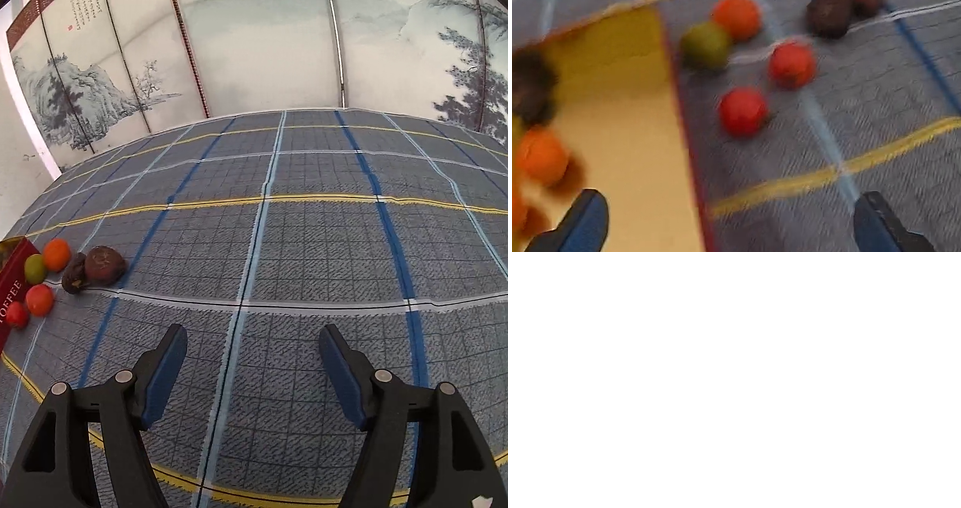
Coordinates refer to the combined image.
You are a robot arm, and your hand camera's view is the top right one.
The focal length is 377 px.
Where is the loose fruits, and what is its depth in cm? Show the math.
Pixel: (742, 110)
Opposite edges: (718, 112), (769, 112)
Size in pixels = 769 − 718 = 51 px
True size ≈ 3.2 cm
Depth = focal length × true size ÷ size in pixels = 377 × 3.2 ÷ 51 = 23.7 cm
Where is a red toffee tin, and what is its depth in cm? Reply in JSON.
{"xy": [631, 193], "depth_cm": 23.7}
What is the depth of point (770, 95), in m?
0.27
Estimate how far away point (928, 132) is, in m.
0.23
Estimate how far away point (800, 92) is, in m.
0.26
